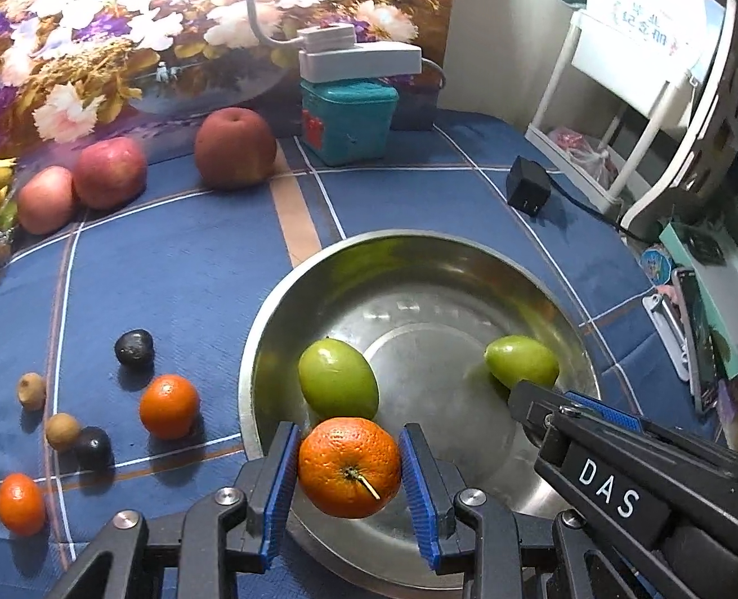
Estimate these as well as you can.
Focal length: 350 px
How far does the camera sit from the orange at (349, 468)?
Roughly 99 mm
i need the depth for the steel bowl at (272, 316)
Roughly 188 mm
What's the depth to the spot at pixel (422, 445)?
Roughly 100 mm
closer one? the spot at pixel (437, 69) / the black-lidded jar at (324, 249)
I can't tell, because I don't see any black-lidded jar.
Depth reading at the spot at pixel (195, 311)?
Roughly 215 mm
